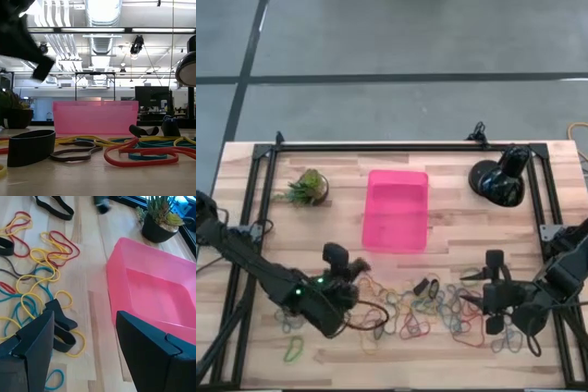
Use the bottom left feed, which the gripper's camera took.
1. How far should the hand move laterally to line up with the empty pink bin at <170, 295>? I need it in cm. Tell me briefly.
Around 21.8 cm to the right.
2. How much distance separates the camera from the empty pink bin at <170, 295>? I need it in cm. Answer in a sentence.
The empty pink bin at <170, 295> sits about 43.0 cm away.
